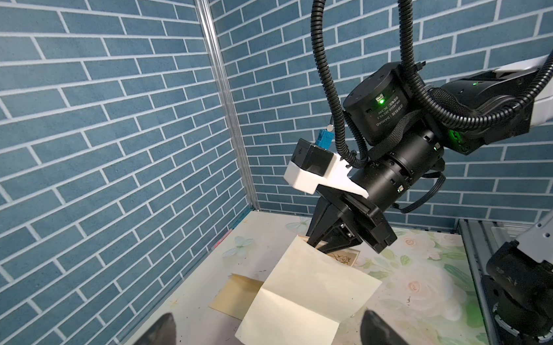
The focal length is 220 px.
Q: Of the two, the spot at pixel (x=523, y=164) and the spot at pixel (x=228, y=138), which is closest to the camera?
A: the spot at pixel (x=523, y=164)
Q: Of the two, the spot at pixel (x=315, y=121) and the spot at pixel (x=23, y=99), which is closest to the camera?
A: the spot at pixel (x=23, y=99)
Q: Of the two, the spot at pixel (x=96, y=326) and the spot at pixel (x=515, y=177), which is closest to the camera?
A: the spot at pixel (x=96, y=326)
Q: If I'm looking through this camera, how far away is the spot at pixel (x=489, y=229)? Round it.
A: 24 inches
